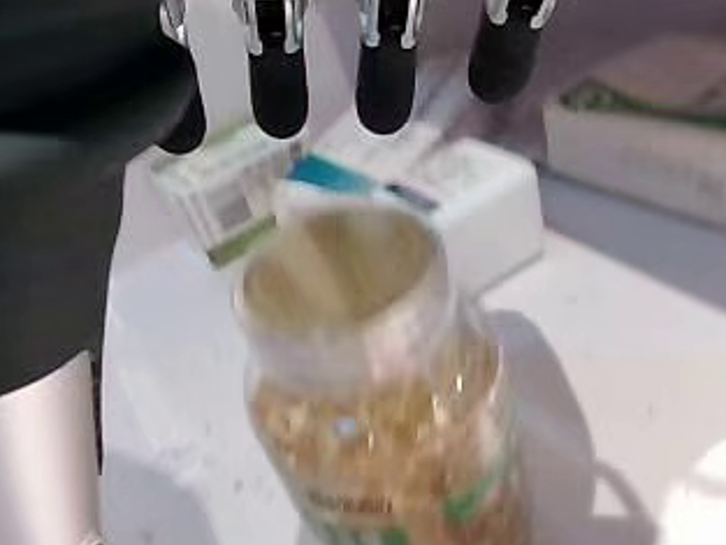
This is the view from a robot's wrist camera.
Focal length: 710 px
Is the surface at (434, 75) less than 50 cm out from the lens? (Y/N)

Y

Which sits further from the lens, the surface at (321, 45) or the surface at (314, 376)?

The surface at (321, 45) is deeper.

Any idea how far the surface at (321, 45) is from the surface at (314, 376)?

23.6 cm

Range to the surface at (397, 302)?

I'd estimate 12.9 cm.

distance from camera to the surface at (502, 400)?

It's about 14.6 cm away.

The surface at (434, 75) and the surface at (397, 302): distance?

The distance is about 23.0 cm.

